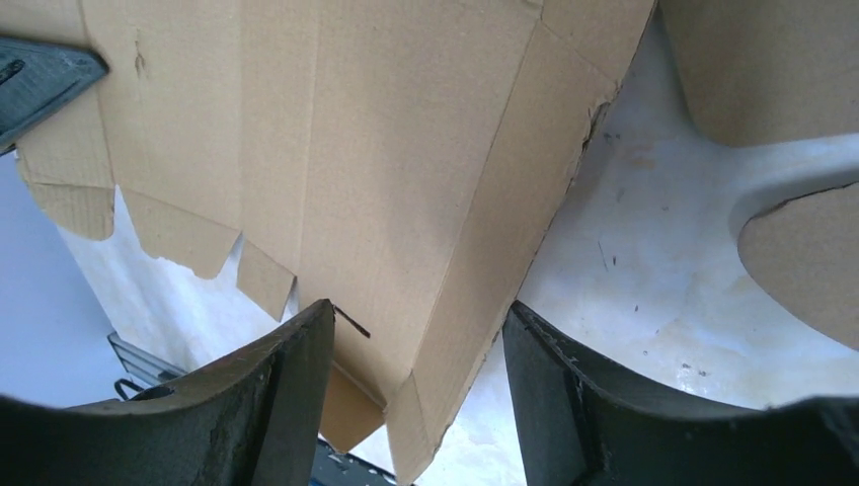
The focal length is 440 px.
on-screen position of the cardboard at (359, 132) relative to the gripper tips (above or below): above
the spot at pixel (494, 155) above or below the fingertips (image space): above
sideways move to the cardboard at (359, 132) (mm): left: 26
